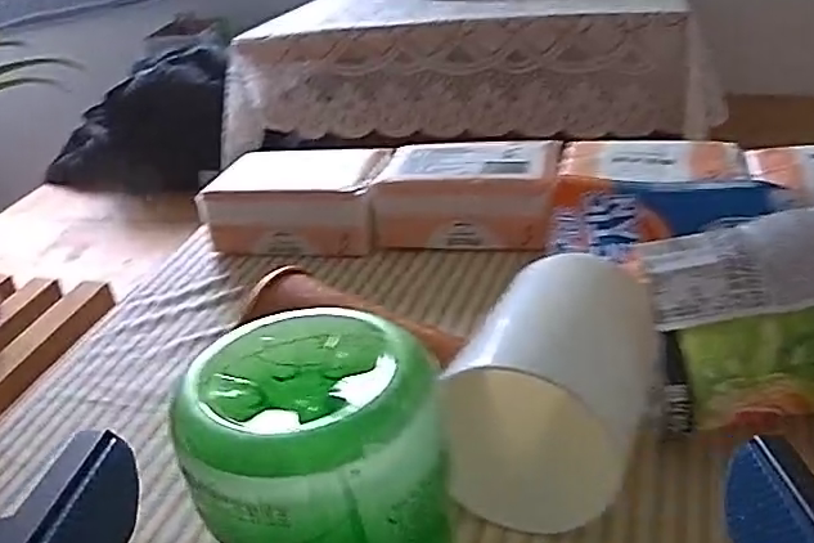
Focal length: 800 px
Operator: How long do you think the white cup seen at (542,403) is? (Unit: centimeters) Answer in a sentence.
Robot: Along its longest axis, the white cup seen at (542,403) measures 11 cm.
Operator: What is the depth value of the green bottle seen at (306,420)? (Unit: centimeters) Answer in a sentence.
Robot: Along the camera's viewing axis, the green bottle seen at (306,420) is 17 cm out.
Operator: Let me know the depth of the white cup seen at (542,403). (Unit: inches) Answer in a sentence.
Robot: Along the camera's viewing axis, the white cup seen at (542,403) is 10 in out.
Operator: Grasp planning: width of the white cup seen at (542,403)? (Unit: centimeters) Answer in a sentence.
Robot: From the image, the width of the white cup seen at (542,403) is estimated at 7 cm.
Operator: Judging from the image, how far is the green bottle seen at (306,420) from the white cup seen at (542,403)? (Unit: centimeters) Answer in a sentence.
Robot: distance from the green bottle seen at (306,420) to the white cup seen at (542,403) is roughly 10 cm
